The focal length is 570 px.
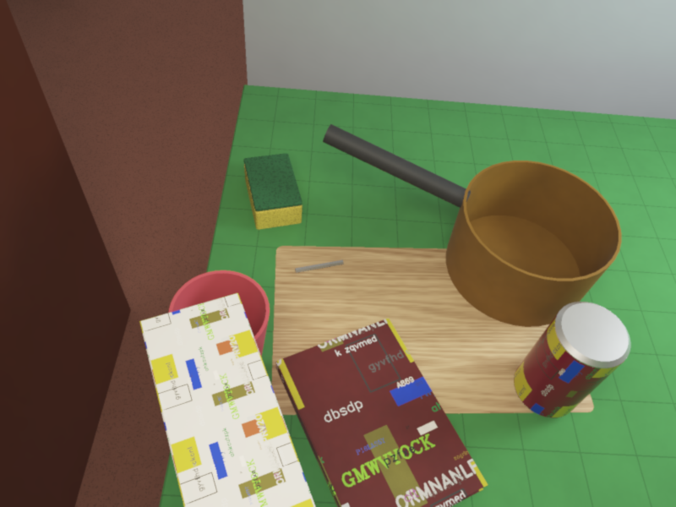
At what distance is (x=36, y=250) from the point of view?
2.981 ft

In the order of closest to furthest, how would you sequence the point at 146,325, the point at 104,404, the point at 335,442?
the point at 146,325 < the point at 335,442 < the point at 104,404

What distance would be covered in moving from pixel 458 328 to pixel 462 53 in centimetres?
50.8

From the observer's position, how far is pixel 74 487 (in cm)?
113.1

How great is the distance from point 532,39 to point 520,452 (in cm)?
65.0

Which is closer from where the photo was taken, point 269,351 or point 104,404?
point 269,351

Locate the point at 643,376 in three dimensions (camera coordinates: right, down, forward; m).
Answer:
(0.329, 0.132, 0.614)

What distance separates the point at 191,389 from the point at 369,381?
257mm

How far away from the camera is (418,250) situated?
0.693 metres

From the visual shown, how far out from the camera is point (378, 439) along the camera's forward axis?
53.3cm

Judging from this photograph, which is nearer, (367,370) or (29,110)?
(367,370)

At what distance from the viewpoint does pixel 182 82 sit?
196.4cm

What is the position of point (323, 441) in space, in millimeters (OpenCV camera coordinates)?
(-14, 174, 528)

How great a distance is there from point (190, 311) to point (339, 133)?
1.039 ft

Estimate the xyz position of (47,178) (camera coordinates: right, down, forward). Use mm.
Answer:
(-473, -122, 929)

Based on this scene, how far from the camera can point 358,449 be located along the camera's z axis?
527 millimetres

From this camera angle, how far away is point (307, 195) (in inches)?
28.91

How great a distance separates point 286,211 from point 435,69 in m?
0.437

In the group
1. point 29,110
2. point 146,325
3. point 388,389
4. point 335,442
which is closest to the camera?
point 146,325

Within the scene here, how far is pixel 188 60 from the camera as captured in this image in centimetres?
204.1

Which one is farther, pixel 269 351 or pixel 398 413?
pixel 269 351

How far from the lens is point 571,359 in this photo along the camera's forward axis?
0.490 meters

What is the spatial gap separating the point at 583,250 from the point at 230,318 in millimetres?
476
